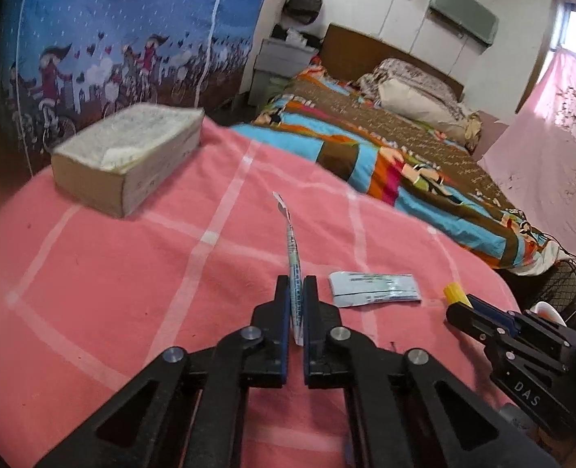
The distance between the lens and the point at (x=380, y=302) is 15 centimetres.
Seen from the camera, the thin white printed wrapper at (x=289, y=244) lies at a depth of 14 centimetres.
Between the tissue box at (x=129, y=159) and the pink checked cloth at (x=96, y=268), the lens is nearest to the pink checked cloth.
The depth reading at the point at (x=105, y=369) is 8 centimetres.
